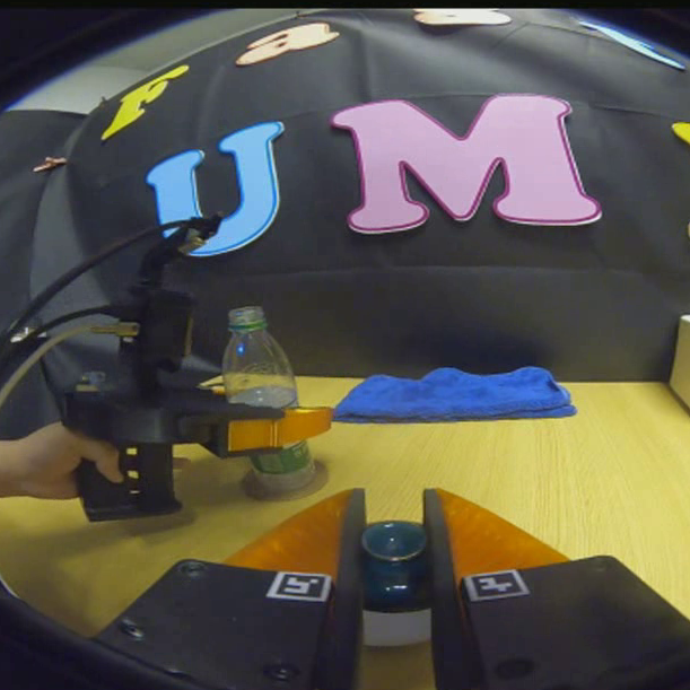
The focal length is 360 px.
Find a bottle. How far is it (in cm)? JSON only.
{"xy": [256, 364], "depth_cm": 31.6}
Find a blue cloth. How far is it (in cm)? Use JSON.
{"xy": [452, 395], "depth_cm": 55.7}
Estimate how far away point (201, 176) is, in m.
0.555
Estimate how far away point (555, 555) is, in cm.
8.2
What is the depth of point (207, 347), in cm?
74.7
